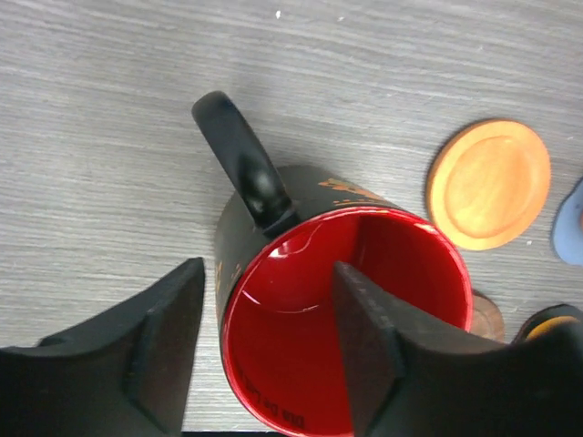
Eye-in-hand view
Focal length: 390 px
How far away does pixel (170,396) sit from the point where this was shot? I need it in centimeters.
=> 10.1
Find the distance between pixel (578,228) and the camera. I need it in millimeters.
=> 301
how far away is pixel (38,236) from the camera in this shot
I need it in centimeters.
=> 22.4
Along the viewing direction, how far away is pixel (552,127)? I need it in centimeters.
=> 27.6
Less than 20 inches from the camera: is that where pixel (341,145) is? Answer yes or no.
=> yes
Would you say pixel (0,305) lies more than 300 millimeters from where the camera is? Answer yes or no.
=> no
